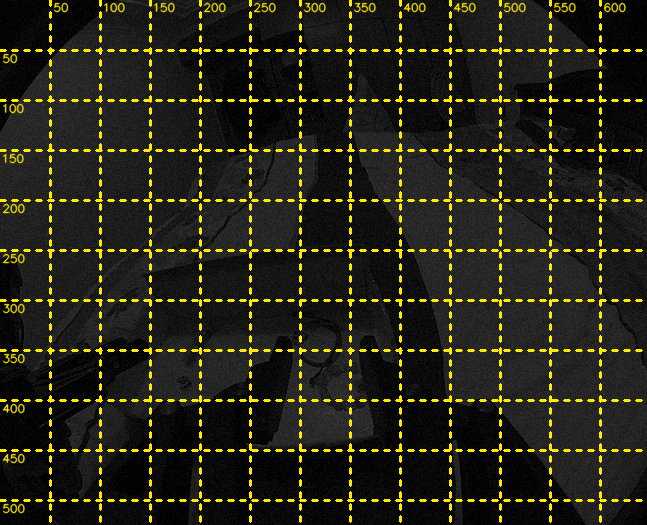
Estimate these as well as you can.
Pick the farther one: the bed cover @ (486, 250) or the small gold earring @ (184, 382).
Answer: the bed cover
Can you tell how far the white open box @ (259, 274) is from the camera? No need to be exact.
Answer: 10 inches
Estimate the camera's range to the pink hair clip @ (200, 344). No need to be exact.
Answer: 10 inches
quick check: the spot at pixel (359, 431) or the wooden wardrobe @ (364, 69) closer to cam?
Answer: the spot at pixel (359, 431)
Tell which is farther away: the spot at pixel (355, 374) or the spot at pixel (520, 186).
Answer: the spot at pixel (520, 186)
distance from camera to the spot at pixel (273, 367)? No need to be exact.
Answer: 4 inches
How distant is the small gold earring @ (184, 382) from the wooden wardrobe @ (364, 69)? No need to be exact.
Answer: 104 inches
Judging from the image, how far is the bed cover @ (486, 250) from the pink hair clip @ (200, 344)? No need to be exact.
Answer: 16 inches
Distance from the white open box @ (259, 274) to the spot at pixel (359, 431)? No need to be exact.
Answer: 7 inches
